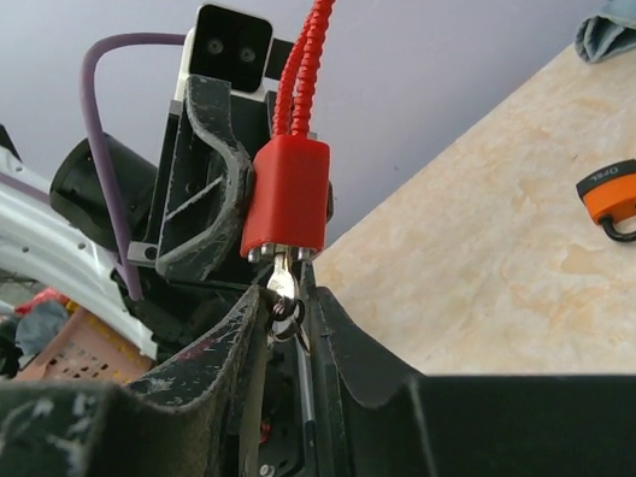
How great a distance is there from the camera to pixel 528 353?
13.43 inches

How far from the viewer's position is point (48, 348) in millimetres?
753

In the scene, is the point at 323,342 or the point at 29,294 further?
the point at 29,294

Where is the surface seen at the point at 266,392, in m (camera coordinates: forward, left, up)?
(0.475, 0.052, -0.154)

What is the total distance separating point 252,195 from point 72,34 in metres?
0.62

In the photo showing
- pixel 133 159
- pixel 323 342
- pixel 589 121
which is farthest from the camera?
pixel 589 121

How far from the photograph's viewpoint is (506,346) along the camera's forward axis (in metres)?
0.36

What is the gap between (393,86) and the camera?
26.73 inches

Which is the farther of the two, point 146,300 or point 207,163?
point 146,300

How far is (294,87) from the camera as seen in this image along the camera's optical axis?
0.458 ft

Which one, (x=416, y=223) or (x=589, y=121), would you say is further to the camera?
(x=416, y=223)

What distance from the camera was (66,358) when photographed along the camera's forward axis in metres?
0.77

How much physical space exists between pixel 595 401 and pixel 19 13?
0.76m

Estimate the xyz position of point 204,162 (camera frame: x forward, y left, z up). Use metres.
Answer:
(0.216, 0.053, 0.035)

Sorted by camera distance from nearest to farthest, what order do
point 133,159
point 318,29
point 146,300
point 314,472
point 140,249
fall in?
point 318,29
point 140,249
point 133,159
point 146,300
point 314,472

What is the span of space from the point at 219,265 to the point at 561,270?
0.945 ft

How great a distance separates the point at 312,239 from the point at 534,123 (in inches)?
19.96

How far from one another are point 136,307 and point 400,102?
1.616 feet

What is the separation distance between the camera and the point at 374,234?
2.081 ft

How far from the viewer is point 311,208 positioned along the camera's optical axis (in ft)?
0.42

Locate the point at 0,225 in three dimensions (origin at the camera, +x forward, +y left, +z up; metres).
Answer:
(0.387, 0.268, 0.011)

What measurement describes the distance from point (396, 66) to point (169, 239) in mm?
558

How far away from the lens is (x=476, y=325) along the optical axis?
395 millimetres
